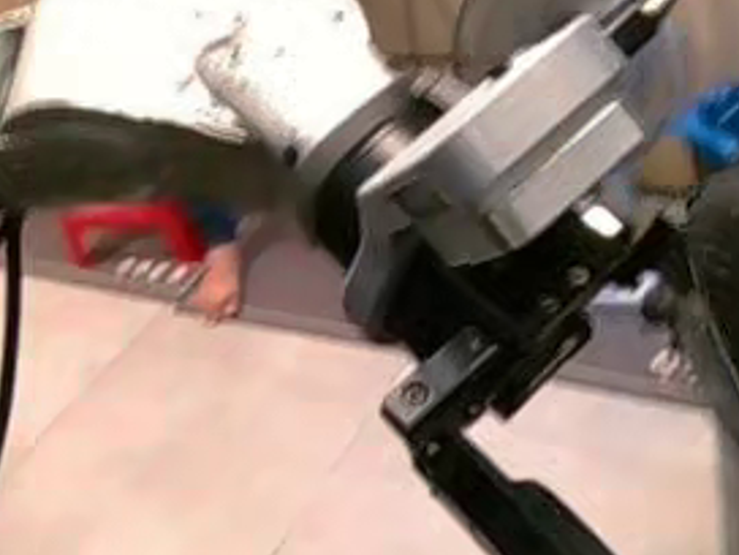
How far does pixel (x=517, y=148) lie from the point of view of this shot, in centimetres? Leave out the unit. 22.4
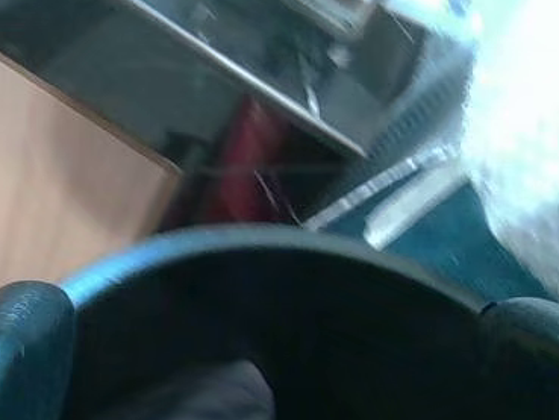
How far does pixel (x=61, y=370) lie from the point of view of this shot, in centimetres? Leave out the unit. 8.8
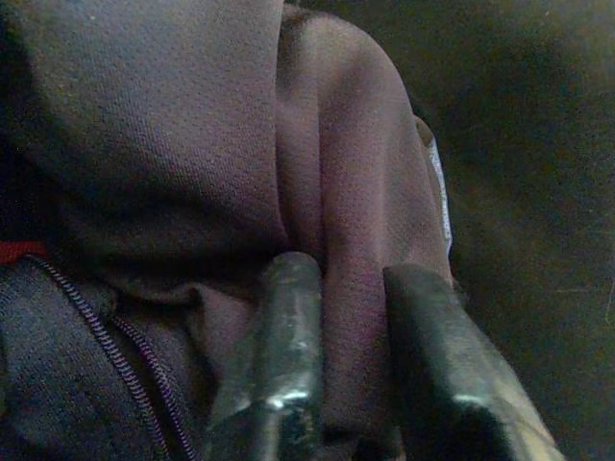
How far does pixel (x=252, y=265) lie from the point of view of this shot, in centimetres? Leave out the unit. 10.1
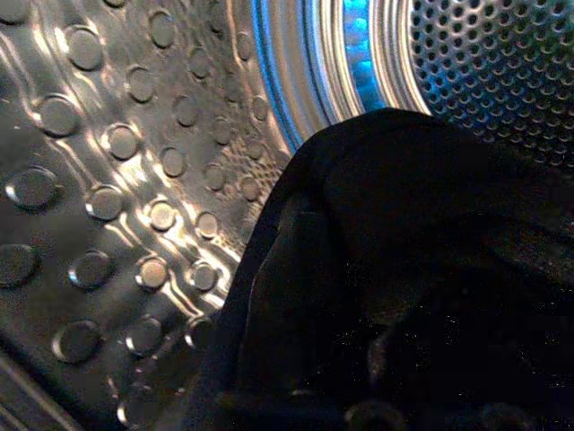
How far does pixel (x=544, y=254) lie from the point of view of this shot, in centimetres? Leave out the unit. 7.3
